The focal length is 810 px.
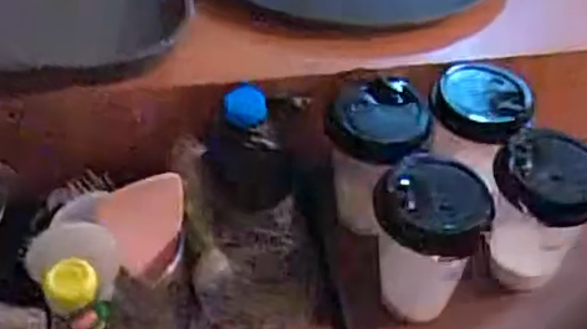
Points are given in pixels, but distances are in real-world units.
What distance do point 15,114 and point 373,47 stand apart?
29.7cm

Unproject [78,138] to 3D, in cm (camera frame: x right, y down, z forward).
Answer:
(-17.2, -2.2, 66.0)

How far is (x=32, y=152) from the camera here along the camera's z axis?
66.5 cm

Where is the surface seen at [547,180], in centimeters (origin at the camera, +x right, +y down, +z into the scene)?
(19.2, 1.2, 59.9)

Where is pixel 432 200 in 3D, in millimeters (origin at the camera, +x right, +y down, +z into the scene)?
(101, 26, 581)

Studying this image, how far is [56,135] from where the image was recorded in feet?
2.154

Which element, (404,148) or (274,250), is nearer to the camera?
(404,148)

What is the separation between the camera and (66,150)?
2.188 feet

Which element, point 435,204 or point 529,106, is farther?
point 529,106

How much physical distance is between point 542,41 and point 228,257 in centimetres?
42.1

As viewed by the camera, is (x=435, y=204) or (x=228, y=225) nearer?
(x=435, y=204)

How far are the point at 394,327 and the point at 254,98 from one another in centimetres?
21.9

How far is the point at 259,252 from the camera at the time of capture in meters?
0.706

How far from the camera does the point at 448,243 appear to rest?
0.581 metres

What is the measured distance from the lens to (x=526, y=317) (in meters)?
0.671

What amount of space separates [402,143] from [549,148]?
0.112m

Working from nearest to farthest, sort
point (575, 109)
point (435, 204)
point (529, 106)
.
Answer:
point (435, 204) < point (529, 106) < point (575, 109)

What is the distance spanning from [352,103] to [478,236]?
0.146 meters

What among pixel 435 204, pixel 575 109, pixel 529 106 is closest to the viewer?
pixel 435 204

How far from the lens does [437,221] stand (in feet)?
1.904

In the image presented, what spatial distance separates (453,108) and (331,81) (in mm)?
102

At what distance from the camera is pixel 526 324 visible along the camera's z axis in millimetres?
671

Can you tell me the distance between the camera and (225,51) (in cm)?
69.6
